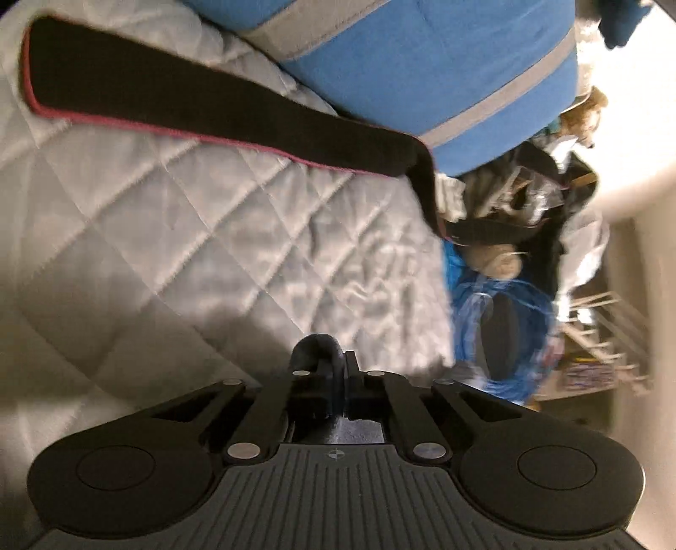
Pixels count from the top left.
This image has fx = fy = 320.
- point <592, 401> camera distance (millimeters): 2611
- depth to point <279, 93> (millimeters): 179
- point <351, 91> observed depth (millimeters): 230
